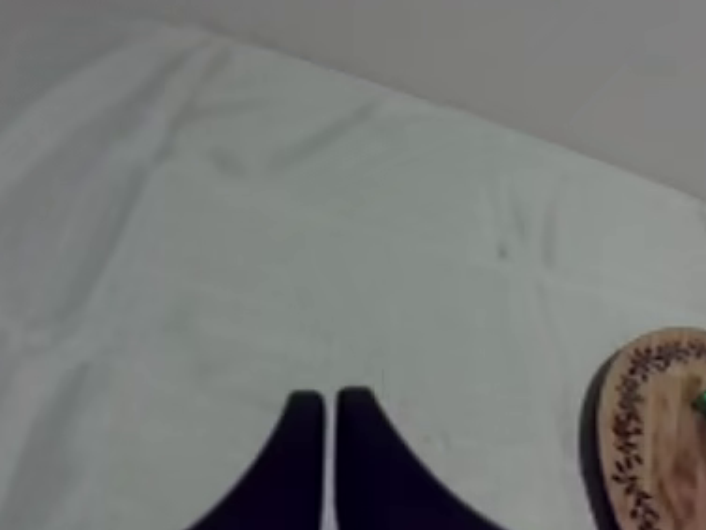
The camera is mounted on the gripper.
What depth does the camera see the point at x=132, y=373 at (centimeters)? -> ~33.8 cm
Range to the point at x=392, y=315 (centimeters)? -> ~42.4 cm
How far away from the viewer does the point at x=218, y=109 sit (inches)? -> ~21.5 in
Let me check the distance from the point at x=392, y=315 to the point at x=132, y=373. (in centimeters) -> ~15.8 cm
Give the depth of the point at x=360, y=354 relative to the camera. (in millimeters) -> ~394 mm
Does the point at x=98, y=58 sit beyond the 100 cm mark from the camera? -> Nope
